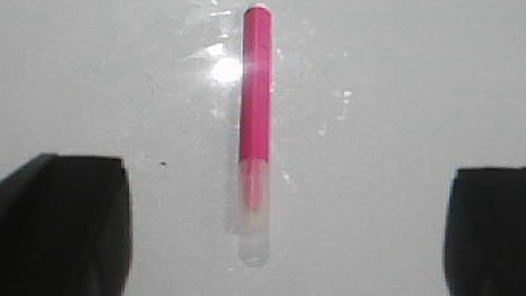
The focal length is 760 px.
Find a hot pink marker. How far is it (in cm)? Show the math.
Location: (257, 22)
Endpoints: (252, 232), (258, 5)
Size in pixels = √((258 − 252)² + (232 − 5)²) = 227 px
True size ≈ 12.8 cm
Distance from the camera = focal length × true size / size in pixels = 760 × 12.8 / 227 = 42.9 cm
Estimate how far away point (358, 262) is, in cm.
37.1
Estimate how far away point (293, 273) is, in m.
0.368
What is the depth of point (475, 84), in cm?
42.5
